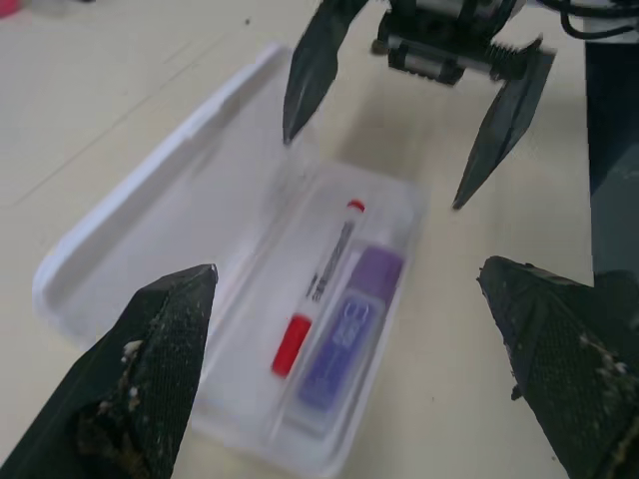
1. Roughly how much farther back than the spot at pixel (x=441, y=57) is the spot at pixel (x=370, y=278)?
0.074 m
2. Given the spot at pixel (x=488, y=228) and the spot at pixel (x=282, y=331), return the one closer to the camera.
the spot at pixel (x=282, y=331)
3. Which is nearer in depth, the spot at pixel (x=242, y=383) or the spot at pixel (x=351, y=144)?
the spot at pixel (x=242, y=383)
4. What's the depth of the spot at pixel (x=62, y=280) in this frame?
0.136 m
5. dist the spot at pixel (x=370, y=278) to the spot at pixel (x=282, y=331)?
0.060 m
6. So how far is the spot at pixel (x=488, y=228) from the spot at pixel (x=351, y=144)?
0.125 m
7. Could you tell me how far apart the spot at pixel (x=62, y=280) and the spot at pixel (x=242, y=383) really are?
0.105 m
